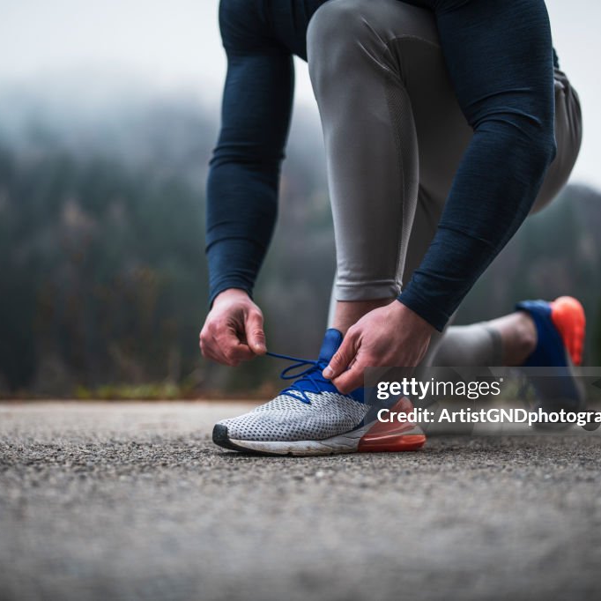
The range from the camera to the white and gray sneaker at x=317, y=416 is 1.3 metres.
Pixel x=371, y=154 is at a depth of 1.4 metres.
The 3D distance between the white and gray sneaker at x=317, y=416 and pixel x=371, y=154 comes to 0.4 metres.
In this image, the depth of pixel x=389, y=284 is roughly 1.4 metres.
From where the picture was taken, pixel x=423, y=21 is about 1.4 metres away.
